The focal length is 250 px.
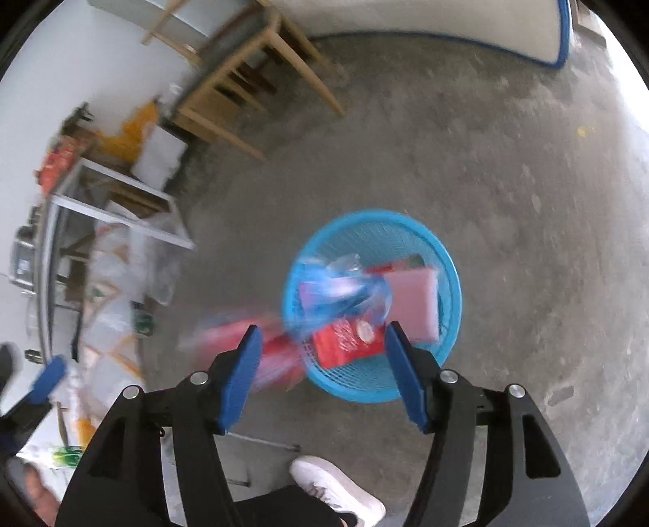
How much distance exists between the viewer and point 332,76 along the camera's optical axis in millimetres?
788

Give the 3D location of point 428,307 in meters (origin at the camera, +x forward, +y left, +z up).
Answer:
(0.303, -0.141, -0.052)

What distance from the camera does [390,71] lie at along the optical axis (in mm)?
636

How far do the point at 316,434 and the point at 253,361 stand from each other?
21.94 inches

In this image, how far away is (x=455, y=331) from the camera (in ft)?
0.786

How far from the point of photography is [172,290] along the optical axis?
107.3 cm

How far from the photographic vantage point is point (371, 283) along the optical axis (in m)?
0.357

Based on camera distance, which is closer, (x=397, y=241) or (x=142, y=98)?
(x=397, y=241)

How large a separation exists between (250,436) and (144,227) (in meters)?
0.873

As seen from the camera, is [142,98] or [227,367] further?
[142,98]

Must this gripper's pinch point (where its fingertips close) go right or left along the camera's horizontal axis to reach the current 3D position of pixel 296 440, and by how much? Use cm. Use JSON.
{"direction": "left", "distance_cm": 6.7}

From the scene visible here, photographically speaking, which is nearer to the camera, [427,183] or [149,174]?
[427,183]

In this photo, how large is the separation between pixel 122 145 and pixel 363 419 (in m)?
1.933

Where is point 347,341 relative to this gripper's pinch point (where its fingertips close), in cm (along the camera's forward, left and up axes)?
(23.4, -3.8, -7.4)

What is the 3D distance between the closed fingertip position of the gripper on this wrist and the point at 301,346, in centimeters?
23.6

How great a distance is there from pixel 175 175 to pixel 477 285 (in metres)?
1.745

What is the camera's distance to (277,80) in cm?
102.5

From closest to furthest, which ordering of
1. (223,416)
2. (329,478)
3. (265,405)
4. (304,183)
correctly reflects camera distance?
(223,416), (329,478), (265,405), (304,183)

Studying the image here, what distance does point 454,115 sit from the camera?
49.0 centimetres

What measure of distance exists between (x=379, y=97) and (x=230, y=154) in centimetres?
73.5

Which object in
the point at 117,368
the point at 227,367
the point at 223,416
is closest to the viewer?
the point at 223,416

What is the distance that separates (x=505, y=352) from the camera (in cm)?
34.9

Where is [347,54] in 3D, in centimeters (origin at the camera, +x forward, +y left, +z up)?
(78.3, -11.1, 92.2)

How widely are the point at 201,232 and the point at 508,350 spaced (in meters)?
1.136

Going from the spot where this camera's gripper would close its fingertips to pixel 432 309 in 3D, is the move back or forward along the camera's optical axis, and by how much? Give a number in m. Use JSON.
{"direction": "forward", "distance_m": 0.172}

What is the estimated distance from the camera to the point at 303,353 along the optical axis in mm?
347

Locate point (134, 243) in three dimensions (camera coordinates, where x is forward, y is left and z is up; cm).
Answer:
(117.8, 111.6, 14.9)
